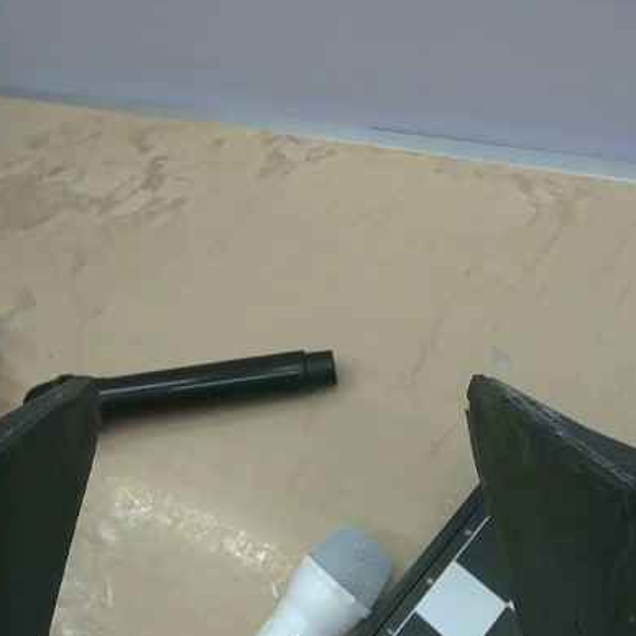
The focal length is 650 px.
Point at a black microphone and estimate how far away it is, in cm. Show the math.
Location: (216, 380)
Opposite edges: (214, 361), (220, 404)
Apparent span = √((220 − 214)² + (404 − 361)²) = 43 px
Actual span ≈ 3.1 cm
Depth = focal length × actual span ÷ apparent span = 650 × 3.1 ÷ 43 = 46.9 cm
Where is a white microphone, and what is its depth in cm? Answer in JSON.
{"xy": [306, 608], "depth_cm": 35.5}
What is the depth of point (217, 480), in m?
0.452
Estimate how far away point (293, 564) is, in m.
0.409
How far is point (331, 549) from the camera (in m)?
0.364
